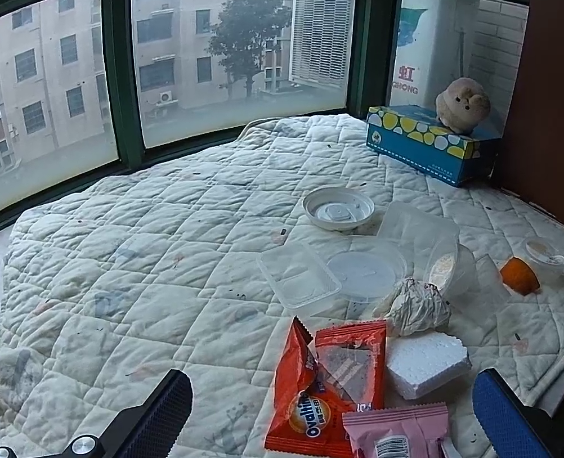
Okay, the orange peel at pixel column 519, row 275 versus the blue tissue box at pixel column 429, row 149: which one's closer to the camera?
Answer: orange peel
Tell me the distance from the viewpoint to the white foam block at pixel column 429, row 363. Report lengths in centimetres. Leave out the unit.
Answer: 22.6
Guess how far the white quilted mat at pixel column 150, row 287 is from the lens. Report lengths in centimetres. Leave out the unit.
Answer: 36.1
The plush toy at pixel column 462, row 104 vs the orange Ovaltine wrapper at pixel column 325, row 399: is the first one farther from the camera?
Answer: yes
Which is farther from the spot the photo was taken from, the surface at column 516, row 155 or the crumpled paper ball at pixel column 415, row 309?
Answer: surface at column 516, row 155
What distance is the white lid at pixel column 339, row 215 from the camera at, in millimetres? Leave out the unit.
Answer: 456
